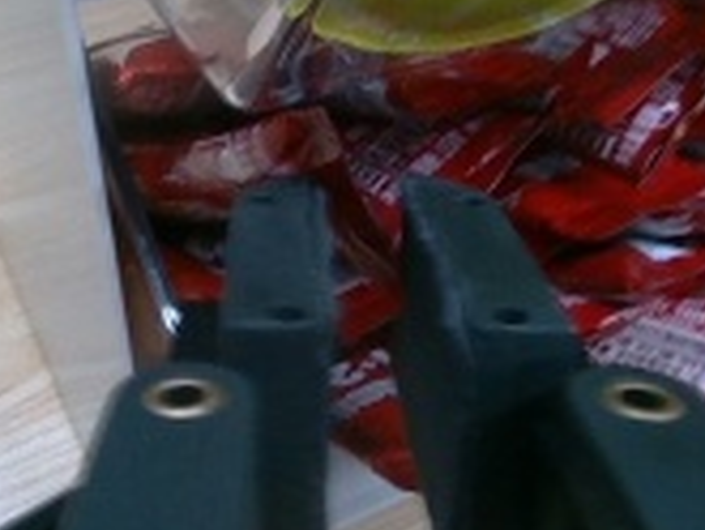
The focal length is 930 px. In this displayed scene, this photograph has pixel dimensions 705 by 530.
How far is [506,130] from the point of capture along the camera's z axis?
12.2cm

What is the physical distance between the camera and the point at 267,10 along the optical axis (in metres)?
0.093

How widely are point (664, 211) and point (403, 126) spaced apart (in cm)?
5.6

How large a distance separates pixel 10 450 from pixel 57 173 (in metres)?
0.088

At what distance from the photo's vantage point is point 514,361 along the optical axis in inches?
3.10

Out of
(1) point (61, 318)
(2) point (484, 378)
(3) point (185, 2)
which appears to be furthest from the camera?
(1) point (61, 318)

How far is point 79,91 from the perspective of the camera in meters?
0.124

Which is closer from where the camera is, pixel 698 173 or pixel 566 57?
pixel 566 57

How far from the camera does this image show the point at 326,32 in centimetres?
10.1

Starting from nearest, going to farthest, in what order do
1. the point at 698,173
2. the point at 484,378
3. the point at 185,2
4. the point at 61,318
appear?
the point at 484,378 < the point at 185,2 < the point at 698,173 < the point at 61,318

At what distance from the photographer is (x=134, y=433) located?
0.067 metres

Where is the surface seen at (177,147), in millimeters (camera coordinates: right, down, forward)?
(-25, -16, 127)

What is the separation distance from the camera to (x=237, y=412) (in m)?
0.070

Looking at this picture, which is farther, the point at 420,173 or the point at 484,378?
the point at 420,173

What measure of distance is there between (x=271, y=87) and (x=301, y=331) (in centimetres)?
3.3

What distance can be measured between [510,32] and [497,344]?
4.8 cm

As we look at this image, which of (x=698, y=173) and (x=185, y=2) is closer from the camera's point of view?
(x=185, y=2)

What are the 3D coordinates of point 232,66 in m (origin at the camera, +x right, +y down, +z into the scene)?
(-0.013, -0.022, 0.098)

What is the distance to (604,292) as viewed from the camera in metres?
0.142

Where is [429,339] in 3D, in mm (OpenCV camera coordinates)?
(7, 7, 89)

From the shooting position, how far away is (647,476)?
2.62 inches

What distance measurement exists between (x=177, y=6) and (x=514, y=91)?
4.3cm
